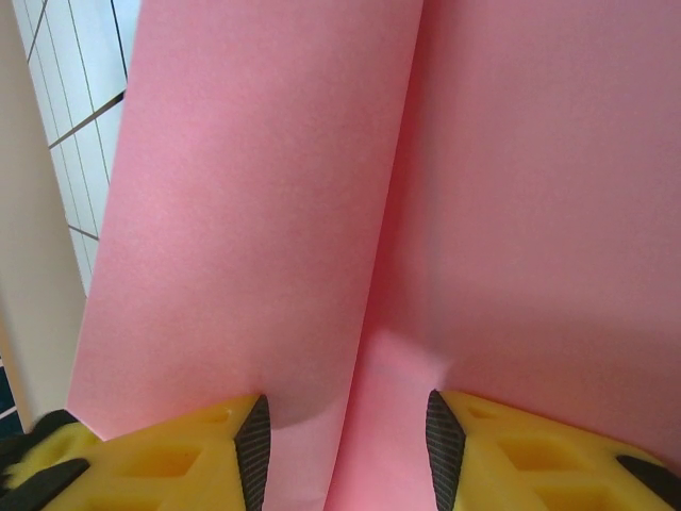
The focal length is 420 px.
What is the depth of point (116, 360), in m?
0.095
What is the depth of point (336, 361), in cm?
9.9
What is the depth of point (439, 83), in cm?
7.8
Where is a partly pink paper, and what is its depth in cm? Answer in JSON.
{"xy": [266, 103], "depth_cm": 7.7}
